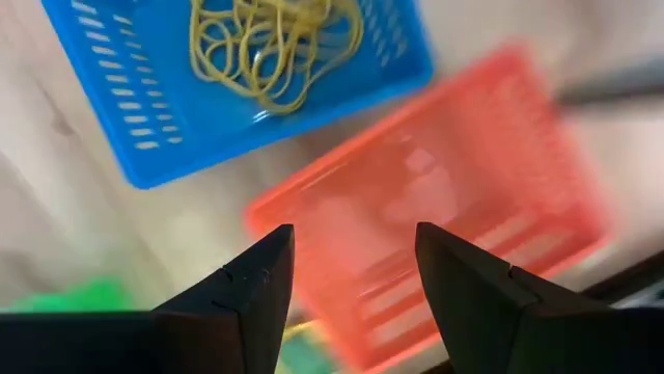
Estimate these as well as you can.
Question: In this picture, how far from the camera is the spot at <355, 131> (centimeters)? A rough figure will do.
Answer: 21 cm

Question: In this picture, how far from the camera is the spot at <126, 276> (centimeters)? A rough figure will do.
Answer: 23 cm

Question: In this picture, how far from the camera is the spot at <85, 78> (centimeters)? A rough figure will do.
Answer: 15 cm

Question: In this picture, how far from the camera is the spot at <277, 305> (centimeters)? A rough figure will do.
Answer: 8 cm

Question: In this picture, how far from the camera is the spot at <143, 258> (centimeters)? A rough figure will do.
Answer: 23 cm

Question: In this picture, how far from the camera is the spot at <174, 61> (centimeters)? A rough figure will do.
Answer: 20 cm

